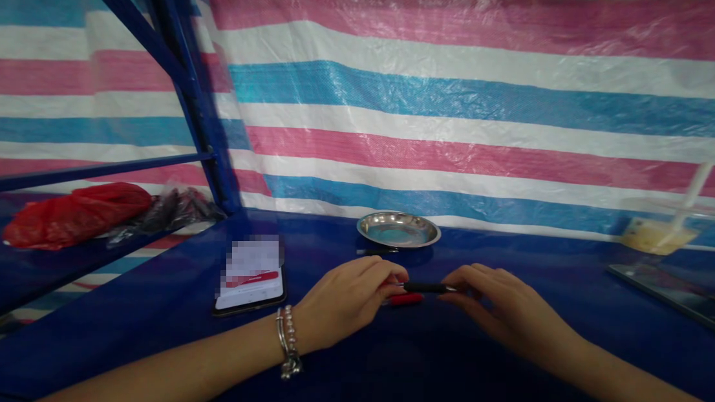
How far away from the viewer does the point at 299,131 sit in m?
0.429

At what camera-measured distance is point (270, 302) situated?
0.234 m

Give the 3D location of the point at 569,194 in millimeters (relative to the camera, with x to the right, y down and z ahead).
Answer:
(428, -16, 425)

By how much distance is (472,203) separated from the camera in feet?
1.462

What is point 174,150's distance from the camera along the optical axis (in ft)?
1.650

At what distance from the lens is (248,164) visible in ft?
1.503

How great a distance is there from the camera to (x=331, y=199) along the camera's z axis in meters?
0.483

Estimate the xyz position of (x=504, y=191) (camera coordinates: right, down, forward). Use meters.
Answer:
(0.300, -0.026, 0.431)

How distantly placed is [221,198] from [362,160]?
0.351 meters

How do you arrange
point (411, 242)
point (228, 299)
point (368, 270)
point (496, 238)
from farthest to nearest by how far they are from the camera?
1. point (496, 238)
2. point (411, 242)
3. point (228, 299)
4. point (368, 270)

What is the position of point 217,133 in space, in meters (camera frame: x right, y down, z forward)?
(-0.270, -0.173, 0.412)

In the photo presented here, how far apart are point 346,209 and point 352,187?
7.9cm

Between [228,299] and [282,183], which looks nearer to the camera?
[228,299]

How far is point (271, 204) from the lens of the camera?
503mm

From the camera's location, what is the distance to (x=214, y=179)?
46.5cm

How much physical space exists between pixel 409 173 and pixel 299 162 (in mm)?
235

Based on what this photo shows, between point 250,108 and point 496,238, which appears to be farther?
point 496,238

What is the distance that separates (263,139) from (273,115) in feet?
0.213

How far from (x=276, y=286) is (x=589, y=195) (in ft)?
1.990

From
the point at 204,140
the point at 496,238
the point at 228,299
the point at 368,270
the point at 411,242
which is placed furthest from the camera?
the point at 496,238

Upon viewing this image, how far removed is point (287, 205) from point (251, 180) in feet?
0.359

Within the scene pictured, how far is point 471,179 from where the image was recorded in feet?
1.383

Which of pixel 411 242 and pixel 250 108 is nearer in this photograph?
pixel 411 242
